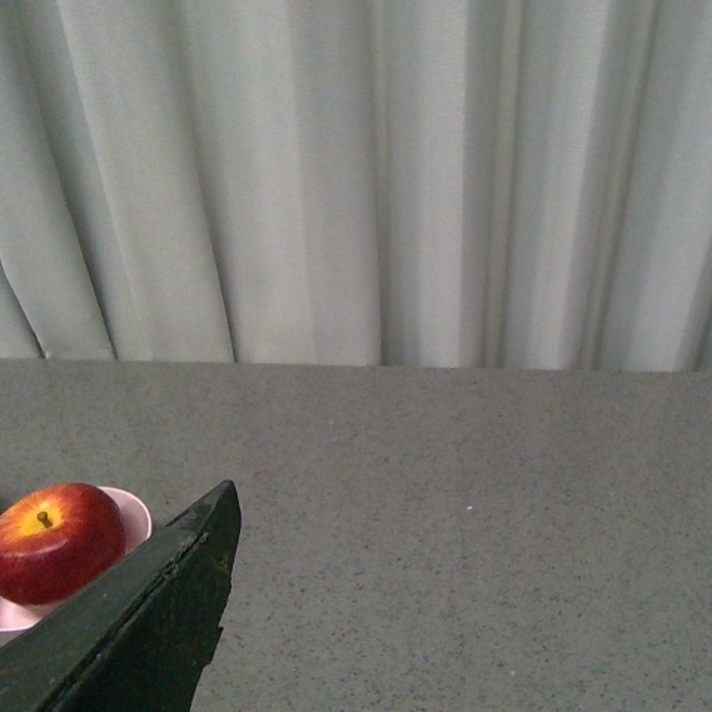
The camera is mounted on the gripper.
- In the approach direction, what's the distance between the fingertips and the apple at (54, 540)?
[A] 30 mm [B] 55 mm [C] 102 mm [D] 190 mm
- D
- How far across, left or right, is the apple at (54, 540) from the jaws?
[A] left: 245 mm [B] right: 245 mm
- A
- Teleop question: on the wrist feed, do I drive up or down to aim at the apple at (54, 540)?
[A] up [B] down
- B
